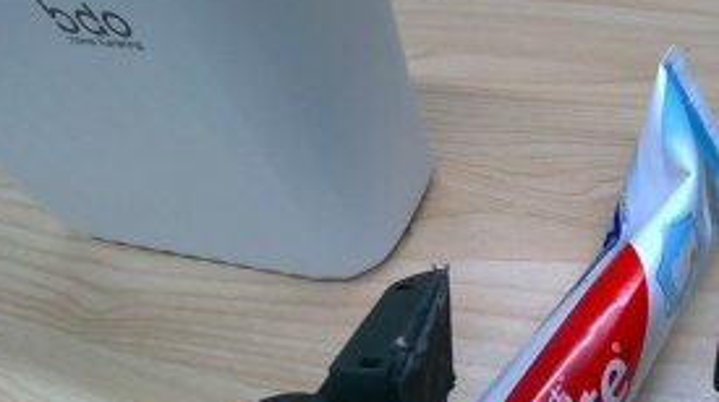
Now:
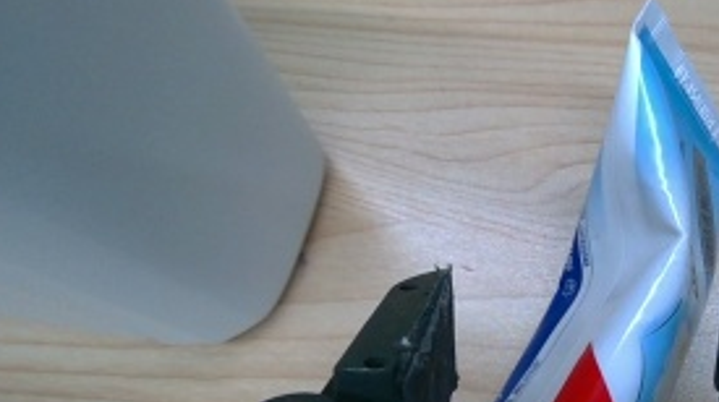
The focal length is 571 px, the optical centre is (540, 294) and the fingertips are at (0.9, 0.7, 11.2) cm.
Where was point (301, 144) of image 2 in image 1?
[418, 147]
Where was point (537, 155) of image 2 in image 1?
[587, 173]
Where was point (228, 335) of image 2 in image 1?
[349, 273]
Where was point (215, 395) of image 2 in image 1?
[333, 317]
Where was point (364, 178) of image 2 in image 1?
[459, 184]
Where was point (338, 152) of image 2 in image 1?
[441, 168]
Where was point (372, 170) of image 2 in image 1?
[465, 179]
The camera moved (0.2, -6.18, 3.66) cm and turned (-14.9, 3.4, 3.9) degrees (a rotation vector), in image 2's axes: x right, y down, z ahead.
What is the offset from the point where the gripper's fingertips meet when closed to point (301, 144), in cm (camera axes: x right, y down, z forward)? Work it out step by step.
In image 1: (418, 147)
Lens distortion: small
With the camera's turn undone = (418, 147) rotated by (14.9, -3.4, -3.9) degrees = (350, -19)
Shift in y = -19 - 144 = -163 px
Pixels from centre = -19 - 294 = -313 px
Depth = (focal length × move down - pixels from centre × move ahead) / shift = (571 × (-6.18) - (-313) × 3.66) / (-163) = (-3528.78 - (-1145.58)) / (-163) = -2383.2 / (-163) = 14.6 cm
Right of the camera = (x - centre x) × depth / focal length = (301 - 540) × 14.6 / 571 = -6.1 cm
Down from the camera = (y - centre y) × depth / focal length = (144 - 294) × 14.6 / 571 = -3.8 cm
Offset = (right, down, depth) - fingertips = (-6.1, -3.8, 14.6) - (0.9, 0.7, 11.2) = (-7.0, -4.5, 3.4) cm
If I closed now, would that point be between the fingertips? no
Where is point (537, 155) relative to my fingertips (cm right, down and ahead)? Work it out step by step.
In image 1: (587, 173)
Lens distortion: small
With the camera's turn undone = (587, 173) rotated by (14.9, -3.4, -3.9) degrees = (541, 3)
Shift in y = 3 - 155 = -152 px
Pixels from centre = 3 - 294 = -291 px
Depth = (focal length × move down - pixels from centre × move ahead) / shift = (571 × (-6.18) - (-291) × 3.66) / (-152) = (-3528.78 - (-1065.06)) / (-152) = -2463.72 / (-152) = 16.2 cm
Right of the camera = (x - centre x) × depth / focal length = (537 - 540) × 16.2 / 571 = -0.1 cm
Down from the camera = (y - centre y) × depth / focal length = (155 - 294) × 16.2 / 571 = -3.9 cm
Offset = (right, down, depth) - fingertips = (-0.1, -3.9, 16.2) - (0.9, 0.7, 11.2) = (-1.0, -4.6, 5.0) cm
If I closed now, would that point be between the fingertips? no
